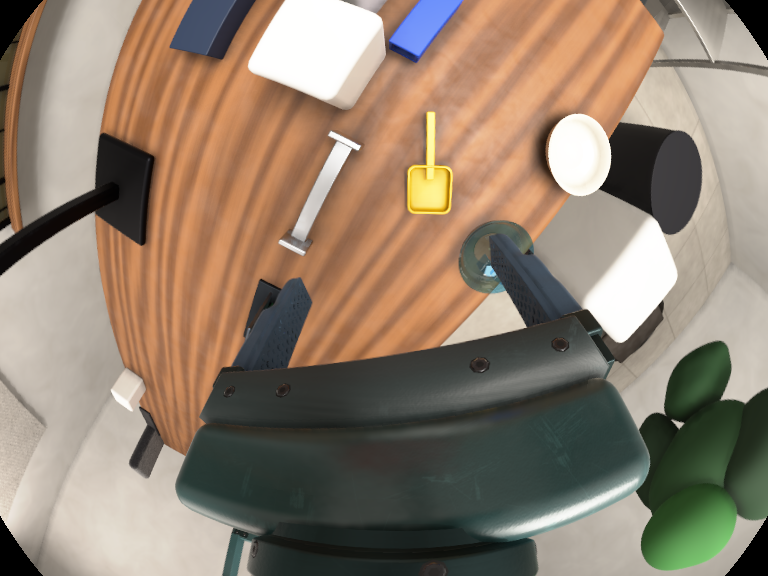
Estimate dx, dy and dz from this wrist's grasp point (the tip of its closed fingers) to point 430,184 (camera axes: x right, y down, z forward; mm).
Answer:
(52, -120, 165)

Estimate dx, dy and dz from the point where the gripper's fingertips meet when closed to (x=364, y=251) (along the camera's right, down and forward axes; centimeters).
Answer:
(-3.4, -4.1, 22.2)

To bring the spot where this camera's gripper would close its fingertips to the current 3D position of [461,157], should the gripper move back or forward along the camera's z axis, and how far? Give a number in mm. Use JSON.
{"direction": "forward", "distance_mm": 146}

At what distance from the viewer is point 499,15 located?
18.5 centimetres

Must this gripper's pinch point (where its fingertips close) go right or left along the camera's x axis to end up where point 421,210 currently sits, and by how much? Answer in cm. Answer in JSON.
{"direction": "right", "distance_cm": 4.2}

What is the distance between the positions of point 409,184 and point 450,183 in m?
0.05

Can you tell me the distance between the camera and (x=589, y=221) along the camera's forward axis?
2.215 feet

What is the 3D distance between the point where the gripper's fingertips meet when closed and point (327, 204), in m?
0.23

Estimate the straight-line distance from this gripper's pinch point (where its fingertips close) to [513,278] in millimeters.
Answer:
67

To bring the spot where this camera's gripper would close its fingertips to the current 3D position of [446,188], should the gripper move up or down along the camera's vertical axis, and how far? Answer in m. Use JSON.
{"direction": "up", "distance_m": 0.116}

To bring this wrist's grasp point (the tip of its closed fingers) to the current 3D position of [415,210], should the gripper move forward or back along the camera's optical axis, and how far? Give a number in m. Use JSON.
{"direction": "forward", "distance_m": 0.179}

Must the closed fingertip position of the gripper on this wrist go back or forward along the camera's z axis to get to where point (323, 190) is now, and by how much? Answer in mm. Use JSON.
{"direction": "forward", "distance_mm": 154}

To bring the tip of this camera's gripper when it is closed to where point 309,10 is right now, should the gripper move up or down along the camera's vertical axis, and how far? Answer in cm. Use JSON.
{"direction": "up", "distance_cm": 20.9}

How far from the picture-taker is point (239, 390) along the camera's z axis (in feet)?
0.22

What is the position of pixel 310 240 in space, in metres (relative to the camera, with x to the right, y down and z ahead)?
(-0.102, -0.066, 0.361)

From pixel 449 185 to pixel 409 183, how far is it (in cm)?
5.0

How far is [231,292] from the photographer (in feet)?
1.38

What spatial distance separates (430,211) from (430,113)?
0.12 metres

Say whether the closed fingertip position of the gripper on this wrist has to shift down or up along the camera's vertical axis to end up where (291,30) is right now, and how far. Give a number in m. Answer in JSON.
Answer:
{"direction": "up", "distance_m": 0.195}

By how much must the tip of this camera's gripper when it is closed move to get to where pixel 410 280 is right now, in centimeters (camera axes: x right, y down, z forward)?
(3.3, -0.1, 24.6)
